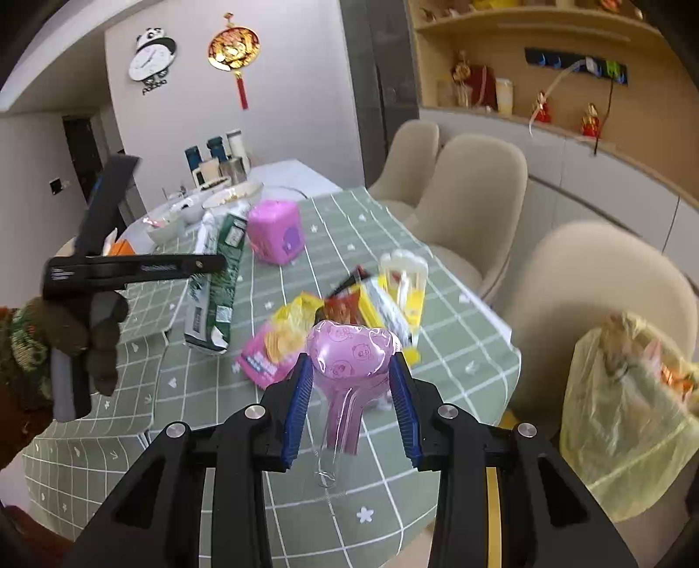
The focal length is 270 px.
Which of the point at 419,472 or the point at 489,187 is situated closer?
the point at 419,472

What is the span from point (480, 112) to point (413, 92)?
49.7cm

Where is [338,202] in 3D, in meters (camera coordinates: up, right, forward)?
(0.218, -0.029, 0.620)

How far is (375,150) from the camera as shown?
1.765m

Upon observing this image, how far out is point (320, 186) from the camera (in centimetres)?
75.0

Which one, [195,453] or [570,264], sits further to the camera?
[570,264]

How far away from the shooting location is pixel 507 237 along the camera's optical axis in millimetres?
697

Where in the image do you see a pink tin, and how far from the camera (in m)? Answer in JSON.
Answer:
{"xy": [274, 230], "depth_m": 0.395}

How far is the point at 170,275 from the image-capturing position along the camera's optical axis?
173 mm

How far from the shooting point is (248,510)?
43 mm

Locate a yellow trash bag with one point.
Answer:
[629,414]

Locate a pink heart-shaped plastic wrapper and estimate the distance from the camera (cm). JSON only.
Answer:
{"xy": [349, 350], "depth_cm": 12.7}

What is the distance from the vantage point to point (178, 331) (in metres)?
0.351

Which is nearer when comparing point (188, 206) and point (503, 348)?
point (503, 348)

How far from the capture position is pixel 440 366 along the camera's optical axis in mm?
264

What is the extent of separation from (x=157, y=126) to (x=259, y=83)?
2.621ft

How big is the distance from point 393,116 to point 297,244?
142.2cm

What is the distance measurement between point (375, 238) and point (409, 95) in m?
1.237

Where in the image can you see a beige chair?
[590,280]

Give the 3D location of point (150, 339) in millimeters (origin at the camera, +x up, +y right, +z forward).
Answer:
(-69, -307, 327)

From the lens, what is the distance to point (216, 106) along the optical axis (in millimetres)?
1396
